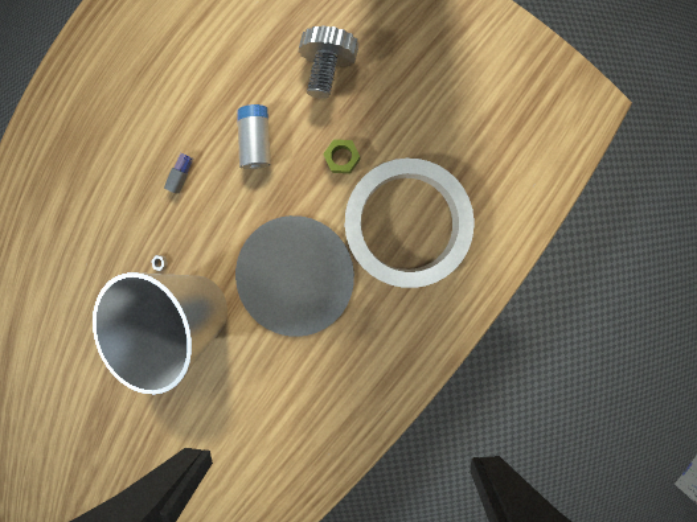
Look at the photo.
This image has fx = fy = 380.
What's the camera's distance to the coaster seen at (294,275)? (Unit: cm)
31.3 cm
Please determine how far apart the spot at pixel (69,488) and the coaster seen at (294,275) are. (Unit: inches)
18.1 in
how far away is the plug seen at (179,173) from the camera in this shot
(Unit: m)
0.303 m
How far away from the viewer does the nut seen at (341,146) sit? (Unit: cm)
29.7 cm
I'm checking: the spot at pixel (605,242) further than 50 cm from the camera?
yes
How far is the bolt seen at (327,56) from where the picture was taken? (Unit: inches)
10.7 in
